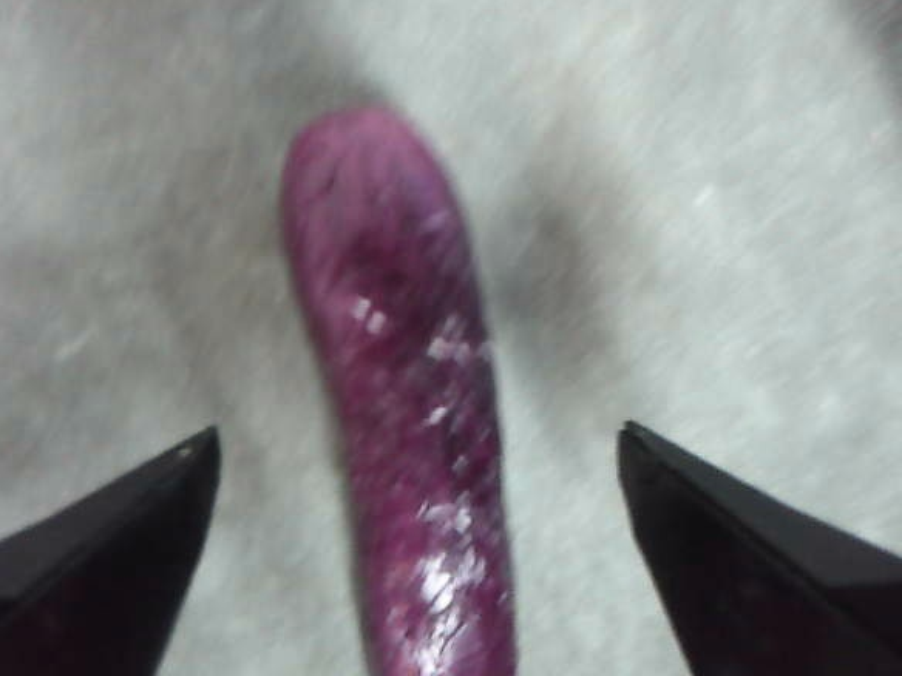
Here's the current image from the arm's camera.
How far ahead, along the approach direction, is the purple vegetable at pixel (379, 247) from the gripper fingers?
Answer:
1.5 cm
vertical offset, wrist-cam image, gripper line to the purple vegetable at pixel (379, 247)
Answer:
Up by 3.5 cm
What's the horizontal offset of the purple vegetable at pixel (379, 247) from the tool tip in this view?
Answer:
Left by 0.8 cm
